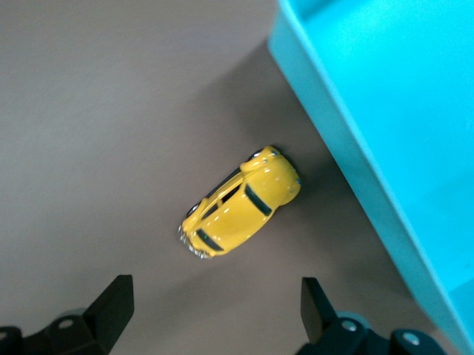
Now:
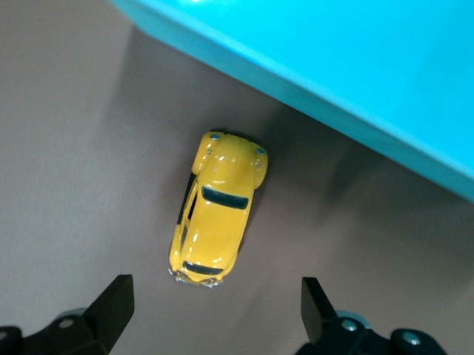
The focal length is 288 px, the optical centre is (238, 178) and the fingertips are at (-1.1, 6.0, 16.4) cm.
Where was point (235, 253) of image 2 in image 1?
[240, 242]
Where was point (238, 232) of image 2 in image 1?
[252, 229]
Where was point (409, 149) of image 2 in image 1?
[402, 230]
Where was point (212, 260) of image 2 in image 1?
[220, 239]
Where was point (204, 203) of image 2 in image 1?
[241, 196]
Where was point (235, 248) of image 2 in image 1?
[242, 239]
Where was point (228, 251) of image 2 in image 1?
[236, 238]
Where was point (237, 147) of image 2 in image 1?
[285, 170]
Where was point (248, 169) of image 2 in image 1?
[283, 190]
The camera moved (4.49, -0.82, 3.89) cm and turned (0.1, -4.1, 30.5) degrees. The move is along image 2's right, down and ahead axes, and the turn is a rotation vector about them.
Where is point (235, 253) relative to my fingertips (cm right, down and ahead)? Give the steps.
Match in image 1: (240, 242)
Lens distortion: small
Without the rotation = (240, 242) rotated by (-0.1, 4.1, -30.5) degrees = (292, 228)
Parallax in x = 292 - 235 = 57 px
Pixels from centre = 292 - 238 = 54 px
Depth = (focal length · move right - pixels from centre · move ahead) / parallax = (288 · 4.49 - 54 · 3.89) / 57 = (1293.12 - 210.06) / 57 = 1083.06 / 57 = 19.0 cm
Right of the camera = (x - centre x) · depth / focal length = (235 - 238) · 19.0 / 288 = -0.2 cm
Down from the camera = (y - centre y) · depth / focal length = (253 - 178) · 19.0 / 288 = 4.9 cm
From the fingertips = (right, down, depth) - fingertips = (-0.2, 4.9, 19.0) - (-1.1, 6.0, 16.4) = (0.9, -1.1, 2.6) cm
Between the fingers? no
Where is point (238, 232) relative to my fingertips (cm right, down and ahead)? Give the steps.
Match in image 1: (252, 229)
Lens distortion: small
Without the rotation = (252, 229) rotated by (-0.1, 4.1, -30.5) degrees = (296, 210)
Parallax in x = 296 - 238 = 58 px
Pixels from centre = 296 - 238 = 58 px
Depth = (focal length · move right - pixels from centre · move ahead) / parallax = (288 · 4.49 - 58 · 3.89) / 58 = (1293.12 - 225.62) / 58 = 1067.5 / 58 = 18.4 cm
Right of the camera = (x - centre x) · depth / focal length = (238 - 238) · 18.4 / 288 = 0.0 cm
Down from the camera = (y - centre y) · depth / focal length = (232 - 178) · 18.4 / 288 = 3.4 cm
From the fingertips = (right, down, depth) - fingertips = (0.0, 3.4, 18.4) - (-1.1, 6.0, 16.4) = (1.1, -2.6, 2.0) cm
Between the fingers? no
